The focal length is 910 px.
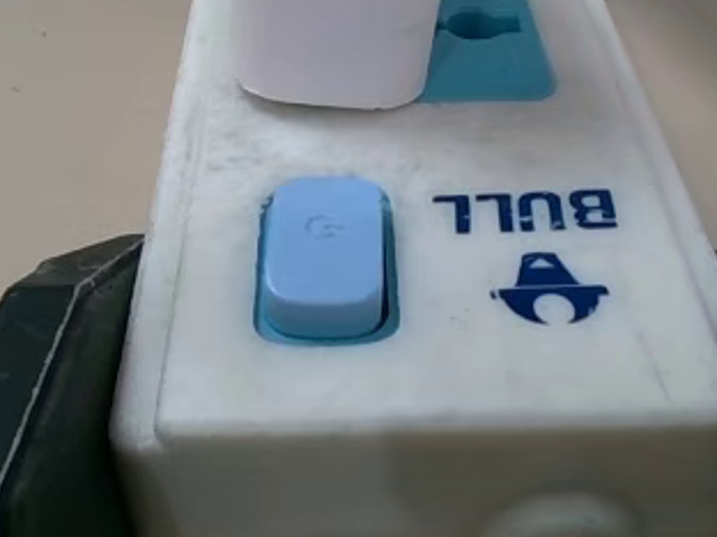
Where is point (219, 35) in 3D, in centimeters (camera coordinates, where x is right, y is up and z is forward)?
(-1.7, 2.9, 10.9)

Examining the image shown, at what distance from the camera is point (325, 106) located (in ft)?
0.322

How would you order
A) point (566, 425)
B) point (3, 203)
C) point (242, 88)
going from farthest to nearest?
1. point (3, 203)
2. point (242, 88)
3. point (566, 425)

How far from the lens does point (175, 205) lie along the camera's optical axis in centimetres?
9.0

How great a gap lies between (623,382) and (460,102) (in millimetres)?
38

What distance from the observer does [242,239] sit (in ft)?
0.283

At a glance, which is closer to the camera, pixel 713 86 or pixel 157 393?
pixel 157 393

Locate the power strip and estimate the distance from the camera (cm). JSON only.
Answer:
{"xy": [428, 304], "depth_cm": 8.2}

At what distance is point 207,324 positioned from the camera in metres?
0.079

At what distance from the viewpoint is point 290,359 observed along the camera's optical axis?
7.7 centimetres

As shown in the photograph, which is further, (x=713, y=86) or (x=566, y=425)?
(x=713, y=86)

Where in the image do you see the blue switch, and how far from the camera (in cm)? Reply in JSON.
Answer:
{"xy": [320, 255], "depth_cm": 8.1}

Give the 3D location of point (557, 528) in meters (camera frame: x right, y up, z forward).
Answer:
(0.017, -0.022, 0.079)

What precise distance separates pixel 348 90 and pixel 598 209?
0.094 ft

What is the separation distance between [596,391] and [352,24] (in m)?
0.043

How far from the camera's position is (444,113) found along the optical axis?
0.322 ft

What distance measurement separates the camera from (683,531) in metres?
0.082

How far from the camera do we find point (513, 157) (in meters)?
0.094
